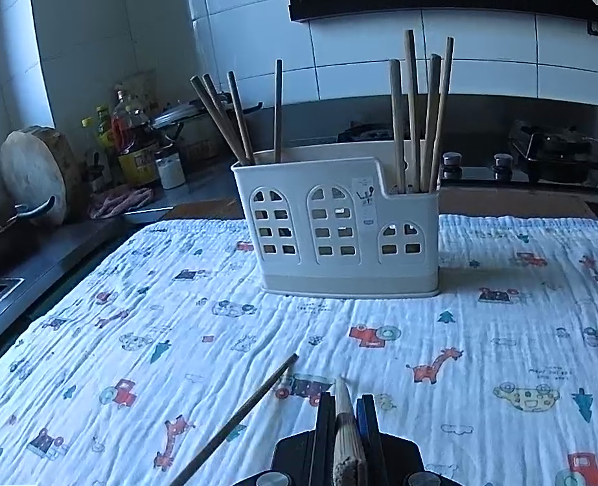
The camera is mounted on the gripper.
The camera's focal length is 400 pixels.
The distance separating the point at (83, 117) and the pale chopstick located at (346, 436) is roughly 130 cm.
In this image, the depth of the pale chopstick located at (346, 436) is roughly 9 cm.
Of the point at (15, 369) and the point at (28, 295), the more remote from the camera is the point at (28, 295).
